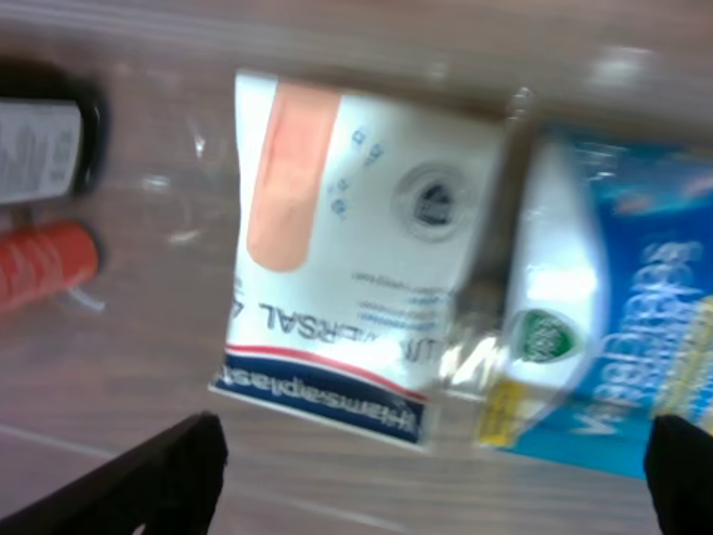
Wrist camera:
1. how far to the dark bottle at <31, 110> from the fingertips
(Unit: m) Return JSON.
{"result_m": 0.171}
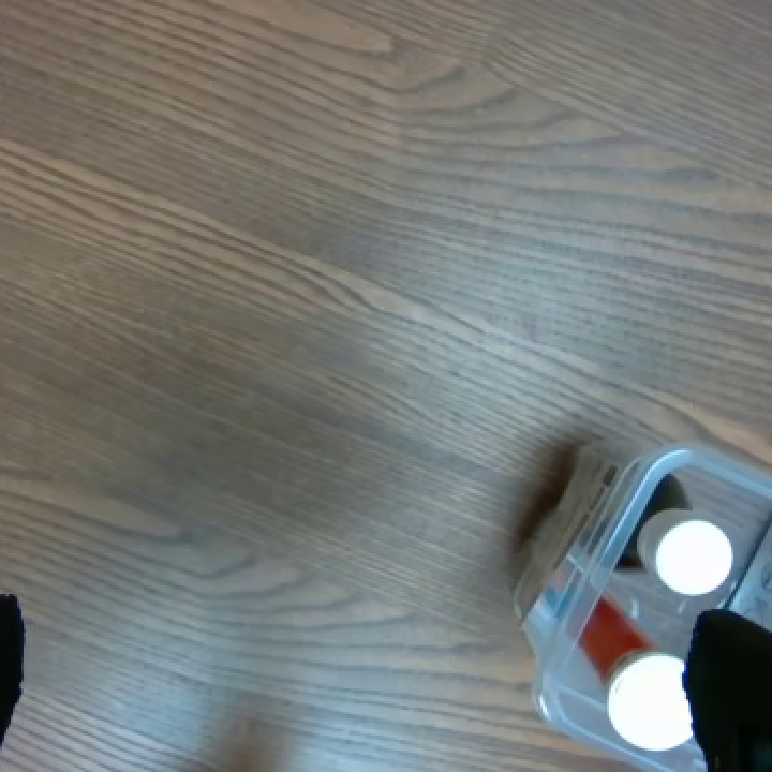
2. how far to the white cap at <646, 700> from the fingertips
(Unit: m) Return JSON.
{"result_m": 0.196}
